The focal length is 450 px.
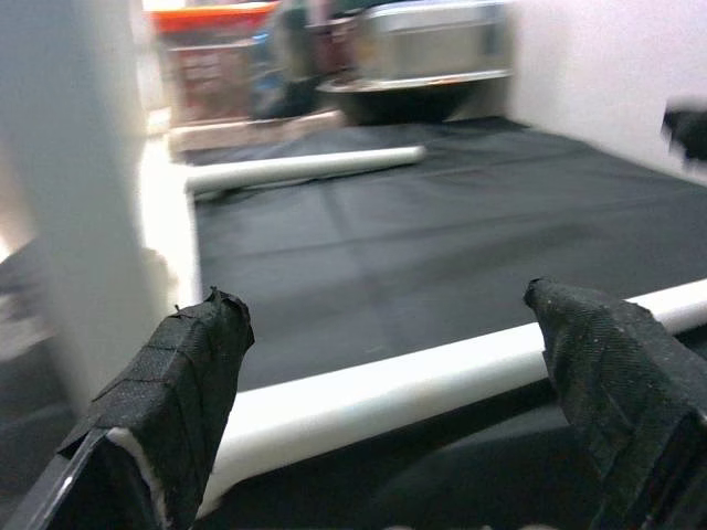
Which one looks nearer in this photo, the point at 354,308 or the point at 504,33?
the point at 354,308

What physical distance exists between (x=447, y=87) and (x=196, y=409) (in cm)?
95.1

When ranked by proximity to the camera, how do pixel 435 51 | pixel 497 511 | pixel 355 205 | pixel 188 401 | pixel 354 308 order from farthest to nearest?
pixel 435 51, pixel 355 205, pixel 354 308, pixel 497 511, pixel 188 401

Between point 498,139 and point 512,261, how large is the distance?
0.475 m

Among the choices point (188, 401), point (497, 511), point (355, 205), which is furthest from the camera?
point (355, 205)

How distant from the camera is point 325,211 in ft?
1.857

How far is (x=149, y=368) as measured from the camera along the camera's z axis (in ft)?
0.226

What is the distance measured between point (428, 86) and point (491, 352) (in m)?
0.775

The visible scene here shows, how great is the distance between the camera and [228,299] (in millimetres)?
95

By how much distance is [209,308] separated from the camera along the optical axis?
0.292 ft

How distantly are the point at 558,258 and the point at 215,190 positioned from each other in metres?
0.472

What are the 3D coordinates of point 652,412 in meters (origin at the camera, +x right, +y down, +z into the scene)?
(0.043, 0.022, 0.065)

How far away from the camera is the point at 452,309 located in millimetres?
346

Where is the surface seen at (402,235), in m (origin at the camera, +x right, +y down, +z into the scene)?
(0.049, -0.031, 0.480)

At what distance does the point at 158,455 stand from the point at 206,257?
1.406 feet

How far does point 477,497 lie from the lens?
0.217 meters

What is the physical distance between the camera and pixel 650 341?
0.229 ft

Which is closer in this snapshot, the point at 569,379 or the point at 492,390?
the point at 569,379

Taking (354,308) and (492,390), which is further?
(354,308)

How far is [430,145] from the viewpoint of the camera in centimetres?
80.8

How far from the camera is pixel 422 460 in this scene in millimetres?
224

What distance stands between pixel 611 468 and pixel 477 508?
168 mm

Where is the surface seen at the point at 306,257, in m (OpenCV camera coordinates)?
(-0.051, -0.007, 0.452)
